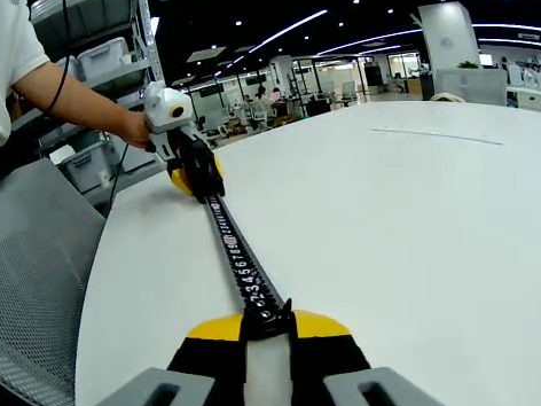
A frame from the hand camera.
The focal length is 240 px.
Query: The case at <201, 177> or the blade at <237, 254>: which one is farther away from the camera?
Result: It's the case.
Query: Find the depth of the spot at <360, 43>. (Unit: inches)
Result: The spot at <360, 43> sits about 186.5 in away.
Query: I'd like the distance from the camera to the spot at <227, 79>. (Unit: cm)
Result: 526.7 cm from the camera.
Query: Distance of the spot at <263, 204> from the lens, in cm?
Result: Looks like 28.7 cm.
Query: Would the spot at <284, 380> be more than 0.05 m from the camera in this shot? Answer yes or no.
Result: yes
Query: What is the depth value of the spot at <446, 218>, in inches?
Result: Close to 6.5 in.
